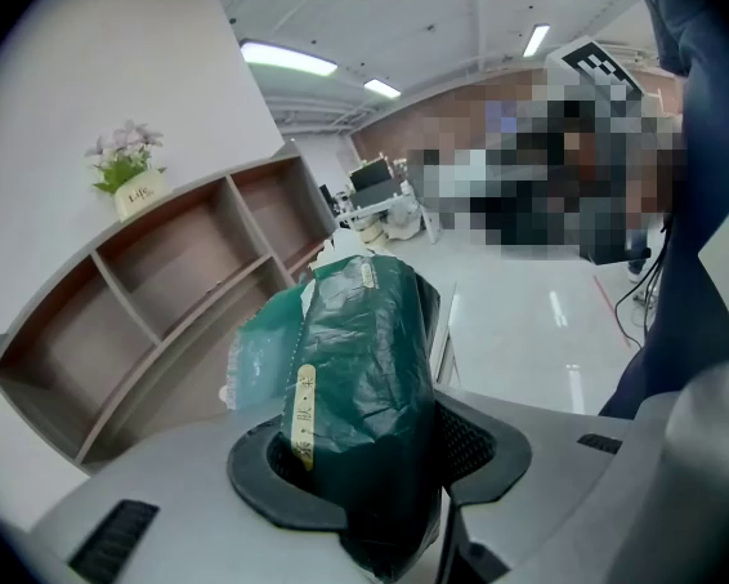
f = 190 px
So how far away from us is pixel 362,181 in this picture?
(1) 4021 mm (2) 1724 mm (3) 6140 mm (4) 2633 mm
4
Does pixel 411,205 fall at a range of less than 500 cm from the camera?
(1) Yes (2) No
1
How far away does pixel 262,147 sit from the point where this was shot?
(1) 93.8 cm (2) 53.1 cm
2
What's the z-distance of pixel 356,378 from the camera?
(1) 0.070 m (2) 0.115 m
1
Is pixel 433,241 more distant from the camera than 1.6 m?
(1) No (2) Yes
2
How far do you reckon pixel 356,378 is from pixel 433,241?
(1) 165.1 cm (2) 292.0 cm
2
